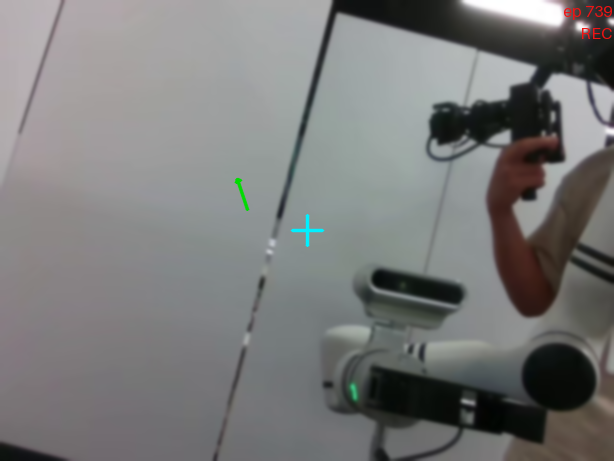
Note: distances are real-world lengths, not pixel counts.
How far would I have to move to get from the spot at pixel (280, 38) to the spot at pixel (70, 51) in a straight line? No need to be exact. 318 mm
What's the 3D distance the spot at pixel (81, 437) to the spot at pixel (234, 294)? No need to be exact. 311 mm
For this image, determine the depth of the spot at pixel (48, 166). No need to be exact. 882 mm
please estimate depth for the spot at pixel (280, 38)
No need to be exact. 927 mm
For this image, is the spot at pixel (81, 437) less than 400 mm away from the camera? no
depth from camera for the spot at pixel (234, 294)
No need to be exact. 924 mm
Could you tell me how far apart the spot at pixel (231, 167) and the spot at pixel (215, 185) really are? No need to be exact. 39 mm
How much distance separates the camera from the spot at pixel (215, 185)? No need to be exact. 918 mm
